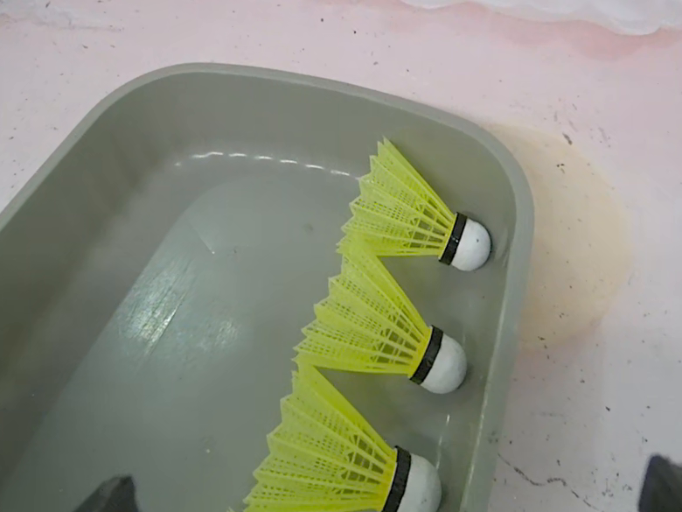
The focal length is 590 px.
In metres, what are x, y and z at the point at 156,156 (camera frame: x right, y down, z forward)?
(-0.115, -0.061, 0.376)

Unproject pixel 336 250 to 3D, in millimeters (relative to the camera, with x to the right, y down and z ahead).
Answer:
(-1, -5, 343)

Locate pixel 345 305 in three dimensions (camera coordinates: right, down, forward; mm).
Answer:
(3, 19, 269)

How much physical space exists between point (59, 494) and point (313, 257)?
15.9 centimetres

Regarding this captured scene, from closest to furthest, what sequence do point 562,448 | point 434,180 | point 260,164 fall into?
point 562,448 < point 434,180 < point 260,164

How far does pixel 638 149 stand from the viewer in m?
0.36

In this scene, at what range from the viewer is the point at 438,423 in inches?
11.33

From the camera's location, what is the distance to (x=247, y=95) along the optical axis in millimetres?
348

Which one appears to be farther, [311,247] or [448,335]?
[311,247]

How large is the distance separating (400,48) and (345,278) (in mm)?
225

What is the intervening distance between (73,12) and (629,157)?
456mm

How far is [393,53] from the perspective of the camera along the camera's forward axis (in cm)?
42.4

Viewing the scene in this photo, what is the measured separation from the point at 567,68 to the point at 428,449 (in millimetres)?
265

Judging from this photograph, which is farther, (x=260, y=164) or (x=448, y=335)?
(x=260, y=164)

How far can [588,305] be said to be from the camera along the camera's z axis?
1.024ft

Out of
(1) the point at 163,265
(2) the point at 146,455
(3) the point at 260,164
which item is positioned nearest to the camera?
(2) the point at 146,455

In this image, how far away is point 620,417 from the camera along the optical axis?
0.28 metres

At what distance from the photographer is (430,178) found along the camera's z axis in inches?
12.90

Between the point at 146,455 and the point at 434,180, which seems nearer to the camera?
the point at 146,455

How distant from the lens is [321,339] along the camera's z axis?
0.892 feet

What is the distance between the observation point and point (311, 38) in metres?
0.44

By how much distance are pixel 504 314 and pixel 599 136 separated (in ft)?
0.59

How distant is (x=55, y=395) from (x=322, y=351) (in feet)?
0.48
